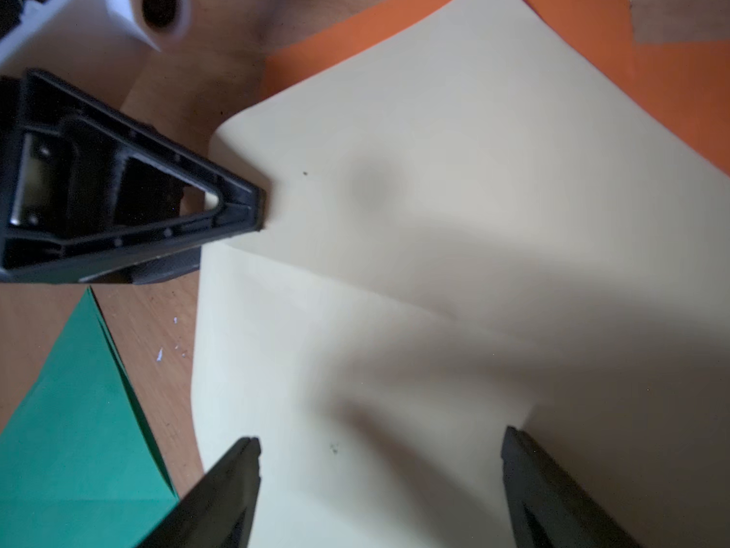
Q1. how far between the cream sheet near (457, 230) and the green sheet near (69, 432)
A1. roughly 27.4 cm

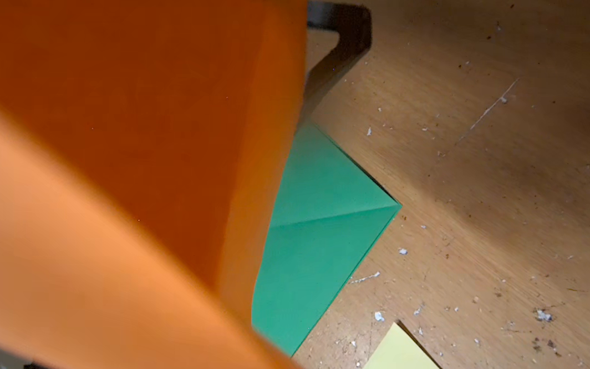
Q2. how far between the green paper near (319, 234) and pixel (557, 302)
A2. roughly 19.2 cm

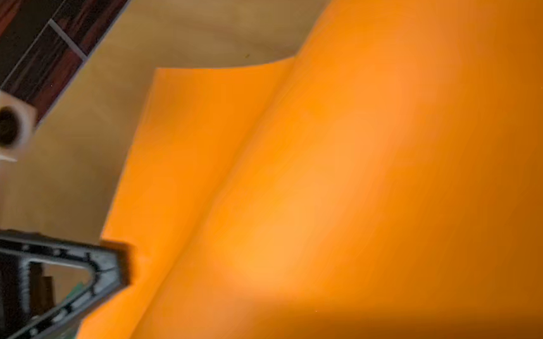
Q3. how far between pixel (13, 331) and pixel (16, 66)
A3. roughly 51.4 cm

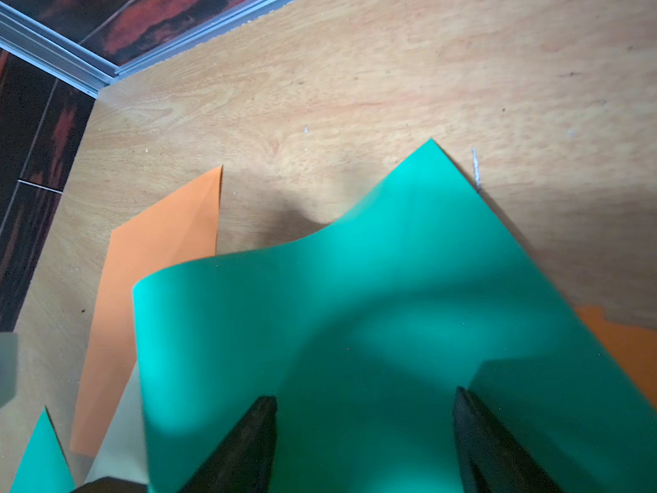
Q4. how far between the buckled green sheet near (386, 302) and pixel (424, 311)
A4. roughly 1.5 cm

